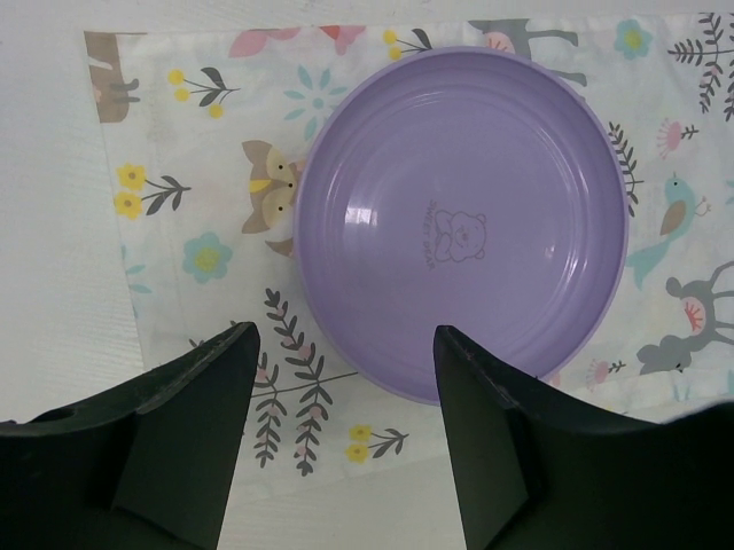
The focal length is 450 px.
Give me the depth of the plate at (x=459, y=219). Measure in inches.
Estimated at 10.5 inches.

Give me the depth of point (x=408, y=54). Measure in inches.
Estimated at 10.0 inches.

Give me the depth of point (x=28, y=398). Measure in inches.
Estimated at 9.1 inches.

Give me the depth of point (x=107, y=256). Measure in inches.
Estimated at 9.1 inches.

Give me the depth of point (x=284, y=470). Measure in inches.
Estimated at 10.3 inches.

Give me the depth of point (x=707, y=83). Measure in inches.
Estimated at 11.7 inches.

